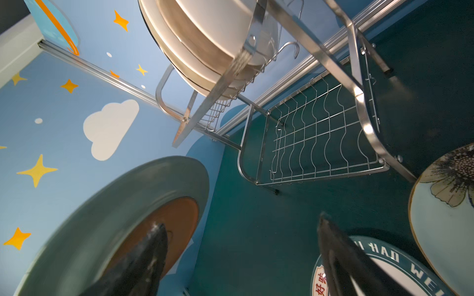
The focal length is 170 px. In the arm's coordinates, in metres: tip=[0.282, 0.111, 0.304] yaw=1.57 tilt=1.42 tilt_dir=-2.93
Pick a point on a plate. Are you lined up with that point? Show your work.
Plate: at (412, 274)
Spot straight below the gripper: (432, 295)
Gap right in the picture ≈ -0.004 m
Gap up in the picture ≈ 0.019 m
Picture right, in the arm's axes = (cos(yaw), sin(yaw)) = (cos(1.57), sin(1.57)) = (0.001, 1.000)
Picture up, in the arm's axes = (-sin(yaw), cos(yaw)) = (-1.000, 0.001)
Move = gap right × picture right + gap up × picture up = -0.004 × (0.001, 1.000) + 0.019 × (-1.000, 0.001) = (-0.019, -0.004) m
Goal = tip + move = (0.282, 0.111) + (-0.019, -0.004) = (0.263, 0.107) m
Length of the move = √((-0.019)² + (-0.004)²) = 0.019 m
Lined up (within 0.02 m)? 0.019 < 0.02, so yes
